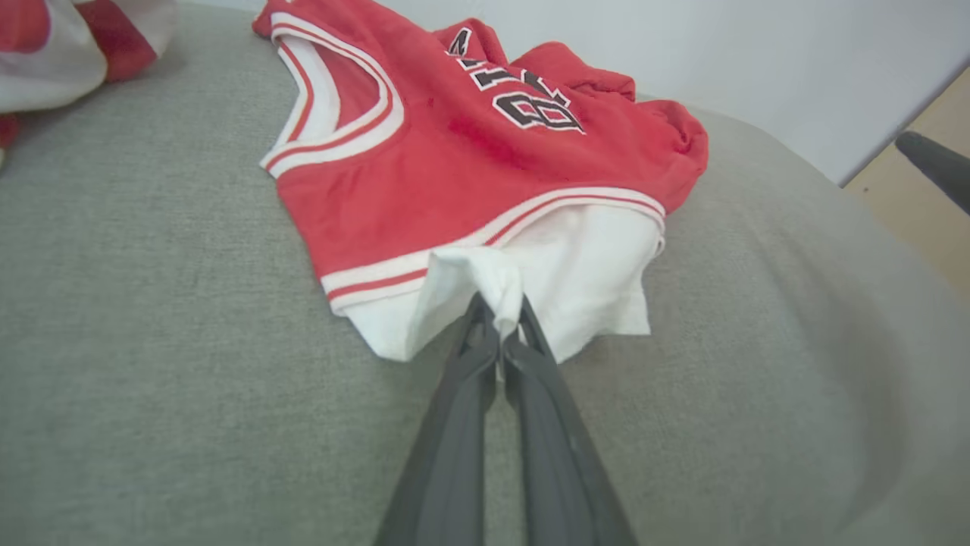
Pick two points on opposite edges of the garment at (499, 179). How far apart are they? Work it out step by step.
Actual span ≈ 24.3 cm
Endpoints: (276, 179), (696, 179)
Apparent span = 696 - 276 = 420 px
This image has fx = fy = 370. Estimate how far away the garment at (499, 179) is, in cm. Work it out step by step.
Depth = focal length · actual span / apparent span = 370 · 24.3 / 420 = 21.4 cm
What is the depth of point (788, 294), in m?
0.243
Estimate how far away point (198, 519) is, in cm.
10.0
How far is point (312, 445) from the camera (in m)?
0.117
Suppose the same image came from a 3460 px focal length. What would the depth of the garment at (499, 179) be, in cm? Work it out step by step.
Depth = focal length · actual span / apparent span = 3460 · 24.3 / 420 = 200.2 cm
